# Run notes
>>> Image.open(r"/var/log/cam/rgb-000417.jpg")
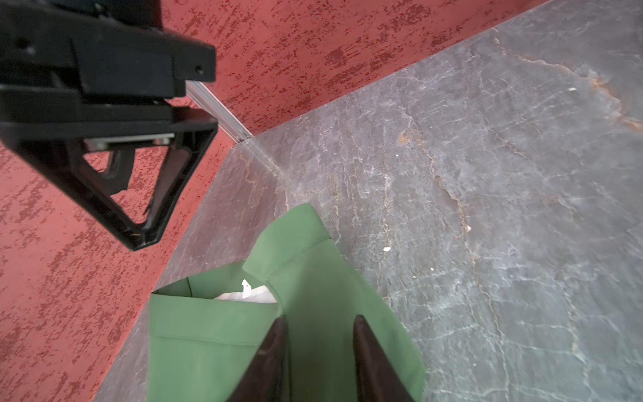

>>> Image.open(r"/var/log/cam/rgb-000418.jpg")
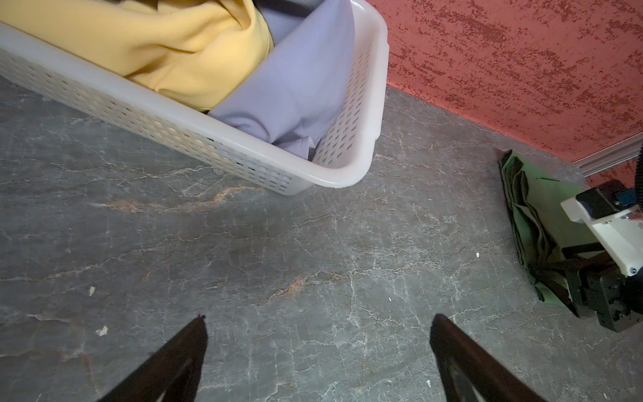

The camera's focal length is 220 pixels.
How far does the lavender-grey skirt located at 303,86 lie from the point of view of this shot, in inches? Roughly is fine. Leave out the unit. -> 7
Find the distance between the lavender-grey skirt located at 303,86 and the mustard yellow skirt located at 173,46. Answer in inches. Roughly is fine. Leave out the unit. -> 3
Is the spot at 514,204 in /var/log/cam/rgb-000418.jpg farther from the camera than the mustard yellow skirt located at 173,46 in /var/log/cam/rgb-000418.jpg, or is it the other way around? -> spot at 514,204 in /var/log/cam/rgb-000418.jpg
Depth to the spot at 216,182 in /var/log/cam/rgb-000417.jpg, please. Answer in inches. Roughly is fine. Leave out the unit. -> 20
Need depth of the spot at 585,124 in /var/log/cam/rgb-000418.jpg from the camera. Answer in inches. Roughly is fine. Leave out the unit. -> 20
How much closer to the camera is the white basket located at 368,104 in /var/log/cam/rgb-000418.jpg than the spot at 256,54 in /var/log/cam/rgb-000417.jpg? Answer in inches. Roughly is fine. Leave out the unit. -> 10
